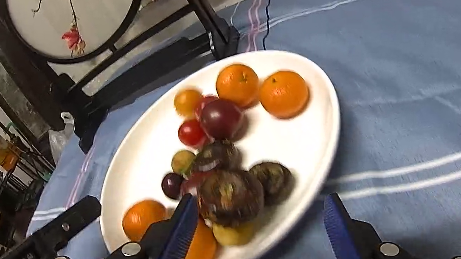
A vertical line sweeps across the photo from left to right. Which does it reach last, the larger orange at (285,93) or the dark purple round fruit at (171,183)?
the larger orange
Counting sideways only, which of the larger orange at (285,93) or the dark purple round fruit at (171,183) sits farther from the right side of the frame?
the dark purple round fruit
